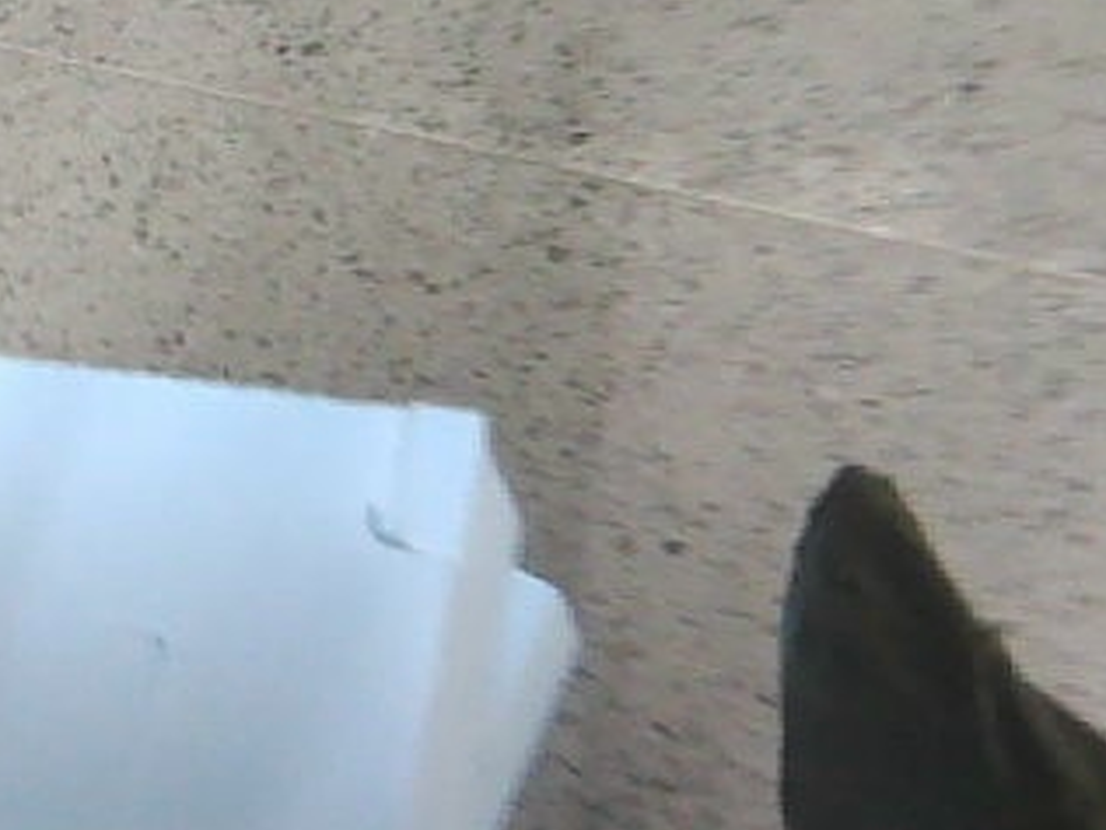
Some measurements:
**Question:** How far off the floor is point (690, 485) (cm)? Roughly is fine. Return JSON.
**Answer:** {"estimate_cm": 0}

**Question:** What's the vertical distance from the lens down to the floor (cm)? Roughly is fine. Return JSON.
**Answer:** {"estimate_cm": 29}

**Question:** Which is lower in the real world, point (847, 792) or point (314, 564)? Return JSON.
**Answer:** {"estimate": "point (314, 564)"}

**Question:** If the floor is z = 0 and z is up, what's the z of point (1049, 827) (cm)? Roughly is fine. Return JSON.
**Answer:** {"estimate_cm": 20}

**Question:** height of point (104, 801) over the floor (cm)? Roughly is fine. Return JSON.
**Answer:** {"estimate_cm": 12}

